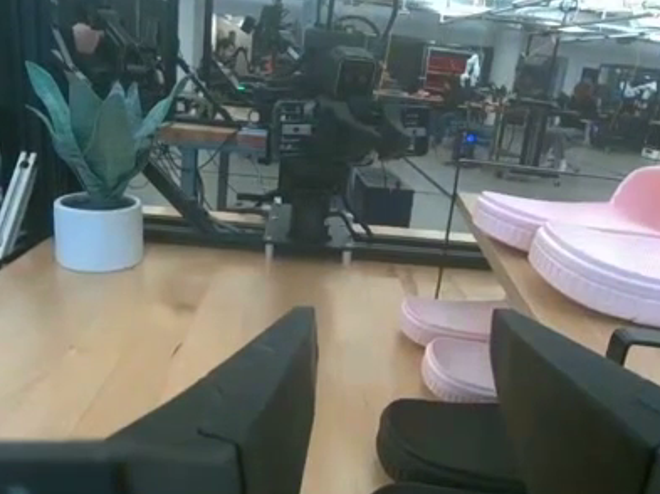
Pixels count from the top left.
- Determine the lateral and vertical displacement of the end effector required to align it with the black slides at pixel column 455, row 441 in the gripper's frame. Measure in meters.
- Right by 0.063 m, then down by 0.193 m
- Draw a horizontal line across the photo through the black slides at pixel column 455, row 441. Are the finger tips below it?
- No
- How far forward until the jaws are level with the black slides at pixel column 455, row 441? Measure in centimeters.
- About 20.8 cm
